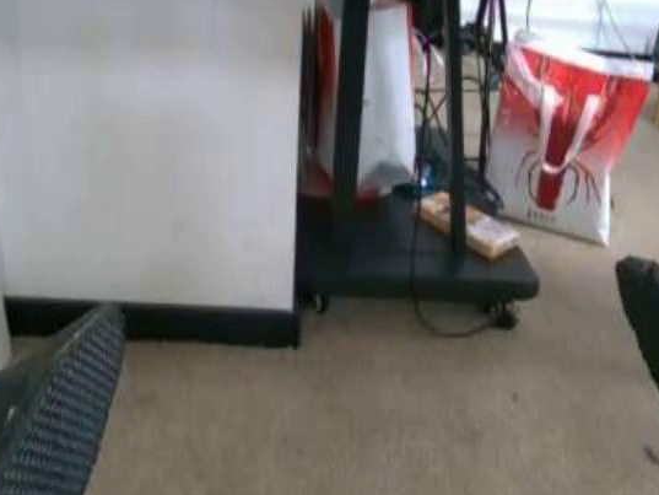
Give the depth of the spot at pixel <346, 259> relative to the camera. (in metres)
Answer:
0.999 m
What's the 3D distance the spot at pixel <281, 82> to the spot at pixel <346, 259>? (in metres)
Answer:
0.282 m
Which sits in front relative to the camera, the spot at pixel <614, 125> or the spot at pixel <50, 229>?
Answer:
The spot at pixel <50, 229>
